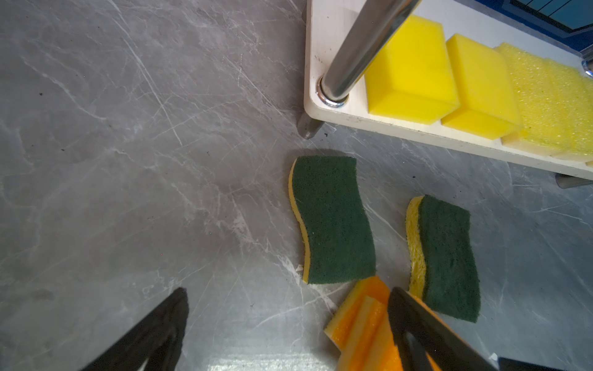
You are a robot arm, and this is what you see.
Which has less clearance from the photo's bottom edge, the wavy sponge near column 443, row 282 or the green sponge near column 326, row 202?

The wavy sponge.

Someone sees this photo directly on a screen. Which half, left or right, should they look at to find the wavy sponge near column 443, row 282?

Right.

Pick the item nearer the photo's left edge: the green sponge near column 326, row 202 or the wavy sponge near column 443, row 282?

The green sponge.

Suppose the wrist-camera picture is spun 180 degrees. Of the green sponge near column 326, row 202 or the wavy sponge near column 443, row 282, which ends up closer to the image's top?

The wavy sponge.

